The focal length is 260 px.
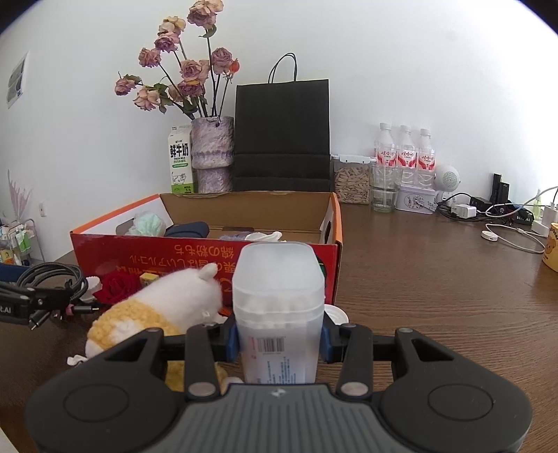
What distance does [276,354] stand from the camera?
0.10 metres

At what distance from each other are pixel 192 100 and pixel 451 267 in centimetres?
74.0

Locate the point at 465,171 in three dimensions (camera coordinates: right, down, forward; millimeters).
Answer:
(581, -251, 632)

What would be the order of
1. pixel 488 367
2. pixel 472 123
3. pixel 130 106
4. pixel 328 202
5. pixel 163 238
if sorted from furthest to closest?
pixel 130 106, pixel 472 123, pixel 328 202, pixel 163 238, pixel 488 367

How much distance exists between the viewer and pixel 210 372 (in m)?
0.06

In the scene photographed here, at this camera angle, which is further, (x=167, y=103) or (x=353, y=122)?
(x=353, y=122)

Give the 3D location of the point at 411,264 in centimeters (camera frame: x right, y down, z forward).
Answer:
(18.3, 1.8, 32.8)

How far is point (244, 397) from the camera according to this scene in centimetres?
5.3

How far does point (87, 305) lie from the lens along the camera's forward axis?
0.21 meters

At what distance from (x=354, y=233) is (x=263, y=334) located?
1.234 ft

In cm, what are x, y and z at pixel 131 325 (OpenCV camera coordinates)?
(-8.9, 4.4, 13.4)

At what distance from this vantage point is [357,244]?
1.299 ft

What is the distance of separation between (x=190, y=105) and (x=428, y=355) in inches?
30.47

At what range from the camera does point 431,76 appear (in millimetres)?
544

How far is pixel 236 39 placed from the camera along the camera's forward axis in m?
0.61

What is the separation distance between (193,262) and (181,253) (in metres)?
0.01

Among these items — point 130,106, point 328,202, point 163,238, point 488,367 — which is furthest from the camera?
point 130,106

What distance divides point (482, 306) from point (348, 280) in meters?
0.17

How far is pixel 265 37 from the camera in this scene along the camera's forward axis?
23.51 inches

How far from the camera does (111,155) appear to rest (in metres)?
0.85

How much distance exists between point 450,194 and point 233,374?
752 mm

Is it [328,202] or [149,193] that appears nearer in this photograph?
[328,202]

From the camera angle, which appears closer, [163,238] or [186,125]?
[163,238]
